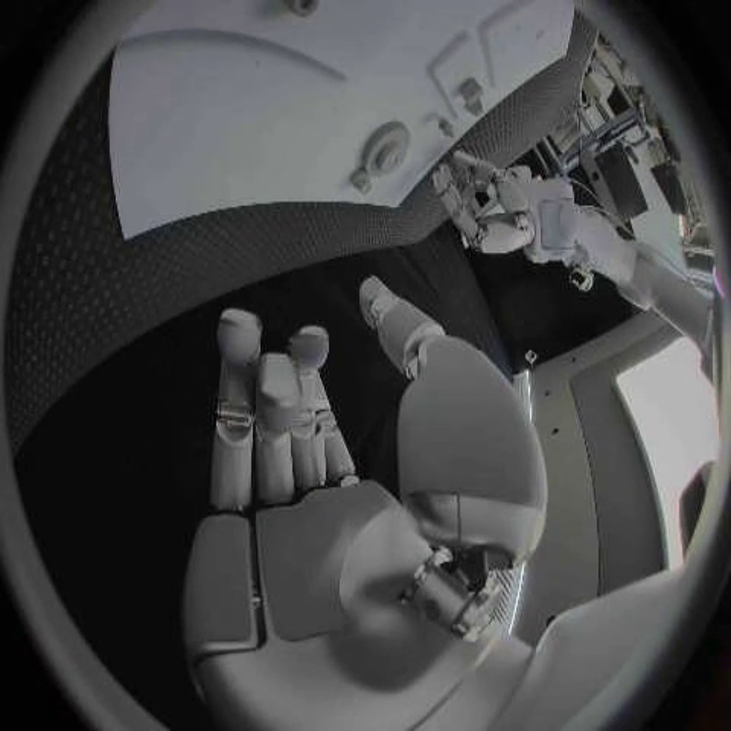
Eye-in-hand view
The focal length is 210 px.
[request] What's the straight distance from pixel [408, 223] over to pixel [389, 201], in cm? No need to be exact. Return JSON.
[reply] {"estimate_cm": 18}
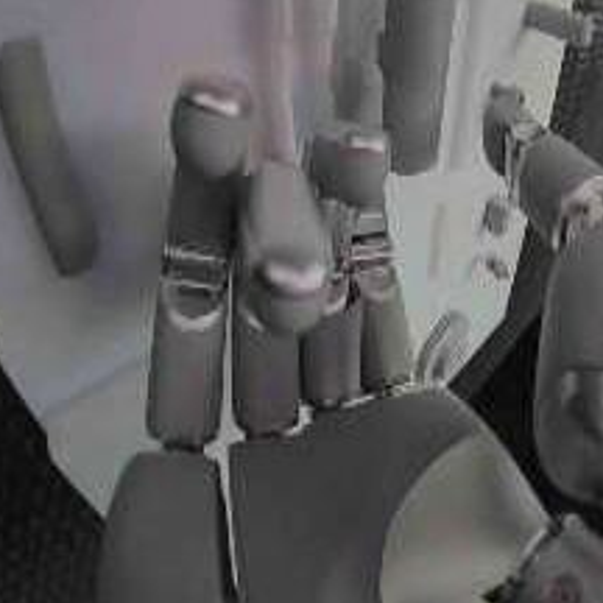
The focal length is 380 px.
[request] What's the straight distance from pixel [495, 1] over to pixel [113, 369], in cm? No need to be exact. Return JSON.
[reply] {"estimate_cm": 22}
